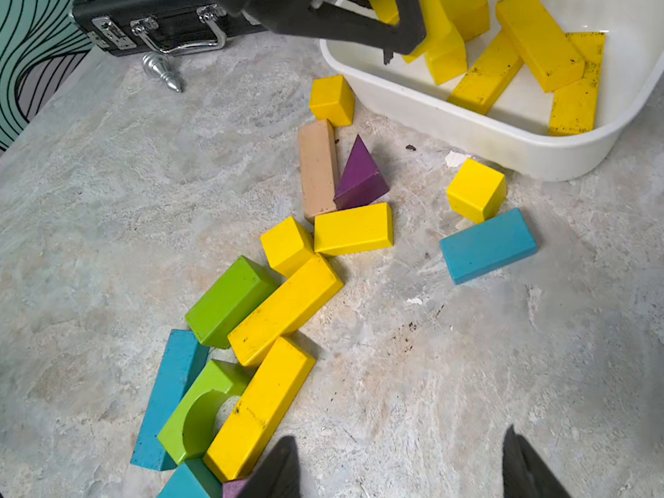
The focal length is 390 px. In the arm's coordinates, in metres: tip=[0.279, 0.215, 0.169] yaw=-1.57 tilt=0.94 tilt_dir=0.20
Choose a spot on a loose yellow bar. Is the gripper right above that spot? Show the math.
Loose yellow bar: at (261, 409)
Spot straight below the gripper: (461, 446)
Error right in the picture: about -0.132 m
Error up in the picture: about 0.019 m
Picture right, in the arm's axes = (cos(yaw), sin(yaw)) = (cos(-1.57), sin(-1.57)) = (0.001, -1.000)
Picture up, in the arm's axes = (-sin(yaw), cos(yaw)) = (1.000, 0.001)
Move = error right * picture right + error up * picture up = -0.132 * (0.001, -1.000) + 0.019 * (1.000, 0.001) = (0.019, 0.132) m
Target = tip + move = (0.279, 0.215) + (0.019, 0.132) = (0.298, 0.347) m
Length of the move = sqrt(0.019^2 + 0.132^2) = 0.133 m
Lined up (within 0.02 m)? 0.133 >= 0.02, so no
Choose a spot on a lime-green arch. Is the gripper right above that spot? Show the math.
Lime-green arch: at (198, 420)
Spot straight below the gripper: (461, 446)
Error right in the picture: about -0.180 m
Error up in the picture: about 0.012 m
Picture right, in the arm's axes = (cos(yaw), sin(yaw)) = (cos(-1.57), sin(-1.57)) = (0.001, -1.000)
Picture up, in the arm's axes = (-sin(yaw), cos(yaw)) = (1.000, 0.001)
Move = error right * picture right + error up * picture up = -0.180 * (0.001, -1.000) + 0.012 * (1.000, 0.001) = (0.012, 0.180) m
Target = tip + move = (0.279, 0.215) + (0.012, 0.180) = (0.291, 0.395) m
Length of the move = sqrt(0.012^2 + 0.180^2) = 0.180 m
Lined up (within 0.02 m)? 0.180 >= 0.02, so no
